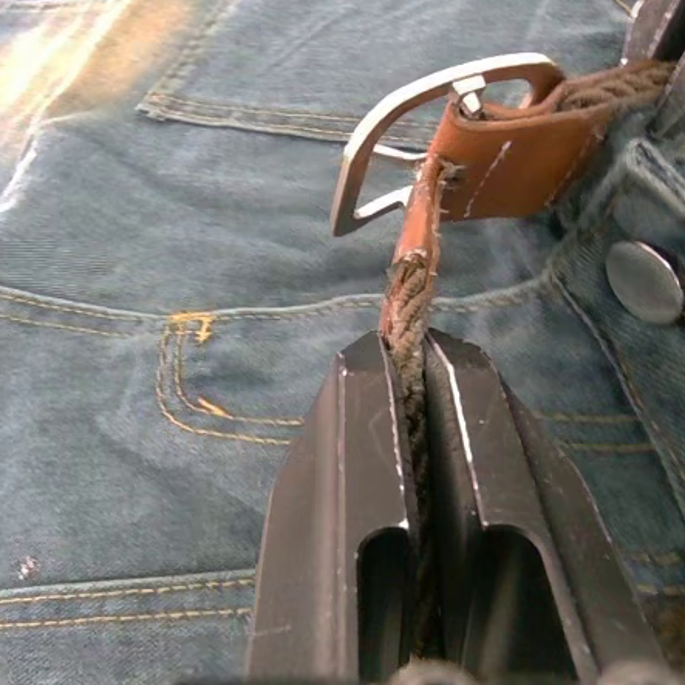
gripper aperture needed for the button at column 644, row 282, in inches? 0.7 in
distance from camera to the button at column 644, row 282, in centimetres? 11.2 cm
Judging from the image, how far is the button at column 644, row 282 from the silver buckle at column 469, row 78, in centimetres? 4.9 cm
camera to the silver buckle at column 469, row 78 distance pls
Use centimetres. 10.5 cm
